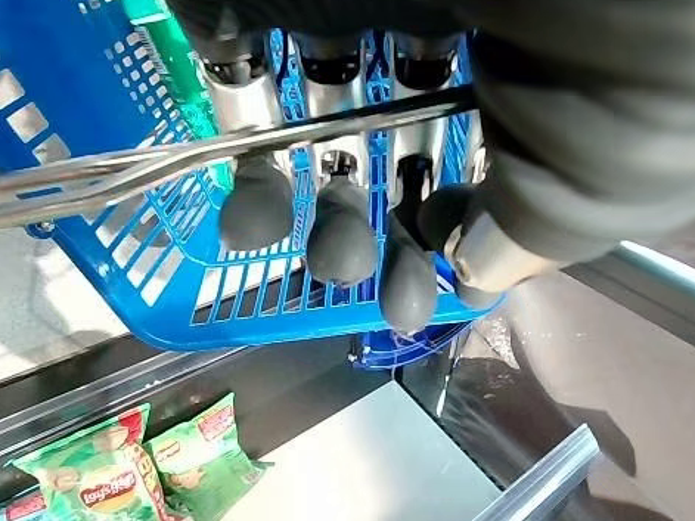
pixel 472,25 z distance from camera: 66 mm
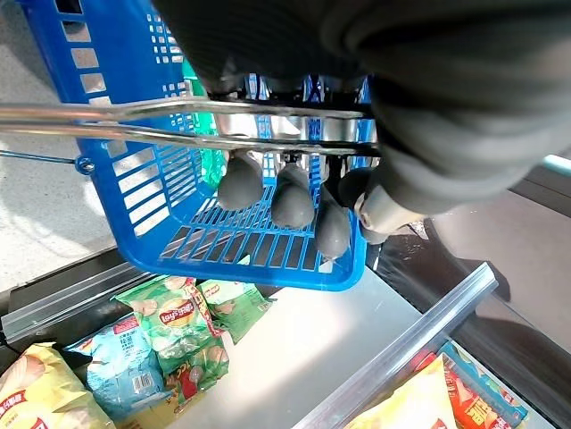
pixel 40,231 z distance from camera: 597 mm
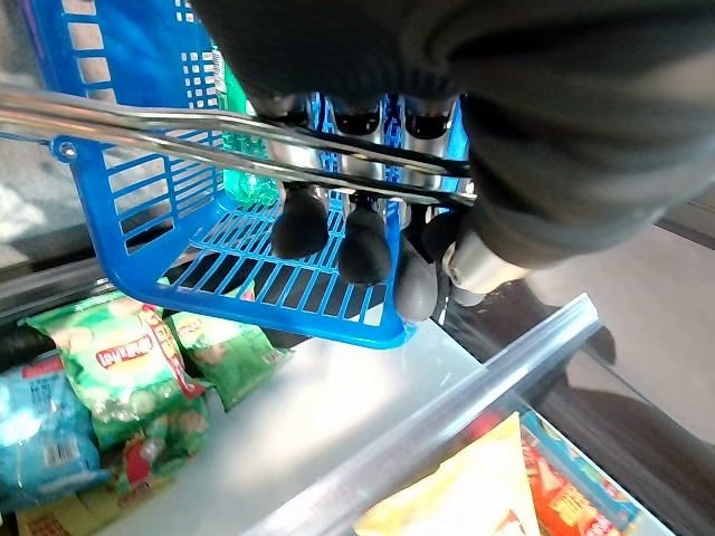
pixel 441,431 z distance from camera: 344 mm
